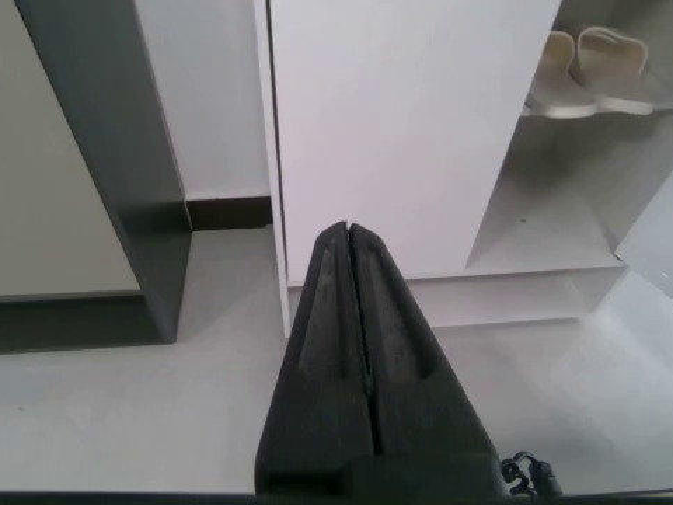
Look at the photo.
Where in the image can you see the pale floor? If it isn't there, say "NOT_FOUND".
x=145, y=407
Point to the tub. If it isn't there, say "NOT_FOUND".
NOT_FOUND
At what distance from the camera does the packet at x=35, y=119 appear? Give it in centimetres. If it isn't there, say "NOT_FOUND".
NOT_FOUND
